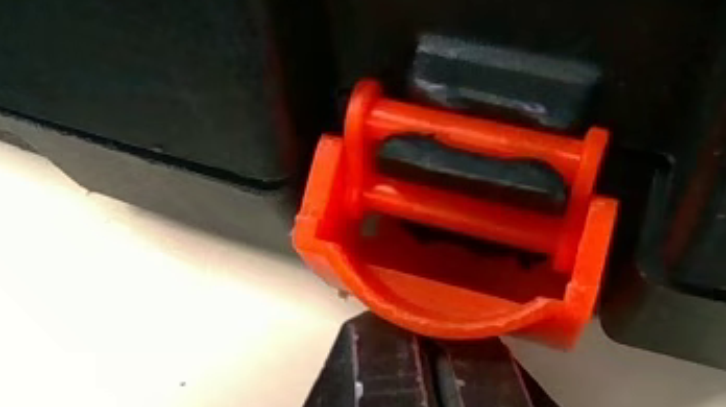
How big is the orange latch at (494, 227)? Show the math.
Physical size ≈ 2.7 cm
Endpoints: (305, 189), (607, 251)
Size in the image = sqrt((607 - 305)^2 + (251 - 189)^2) = 308 px
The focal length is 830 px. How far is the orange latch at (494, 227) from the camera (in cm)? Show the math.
Distance from the camera = focal length * physical size / size in the image = 830 * 2.7 / 308 = 7.3 cm
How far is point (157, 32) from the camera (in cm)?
6.2
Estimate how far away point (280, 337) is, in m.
0.115
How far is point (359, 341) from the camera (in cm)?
9.3
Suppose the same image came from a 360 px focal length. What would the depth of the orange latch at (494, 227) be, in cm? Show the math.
Distance from the camera = focal length * physical size / size in the image = 360 * 2.7 / 308 = 3.2 cm
